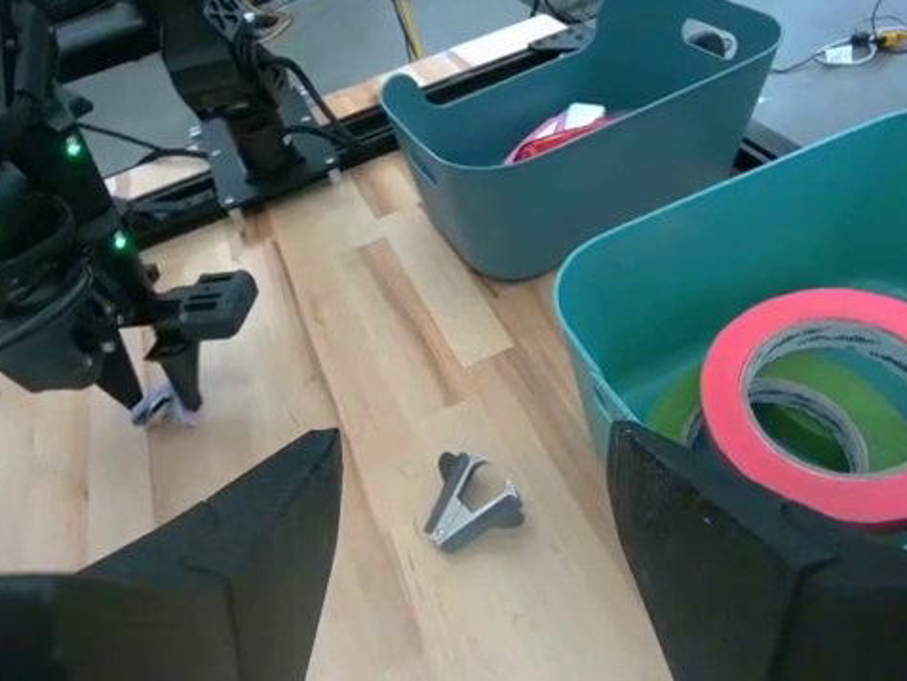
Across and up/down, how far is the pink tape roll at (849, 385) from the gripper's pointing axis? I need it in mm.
right 206 millimeters, down 74 millimeters
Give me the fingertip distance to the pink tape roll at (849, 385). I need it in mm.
around 288 millimeters
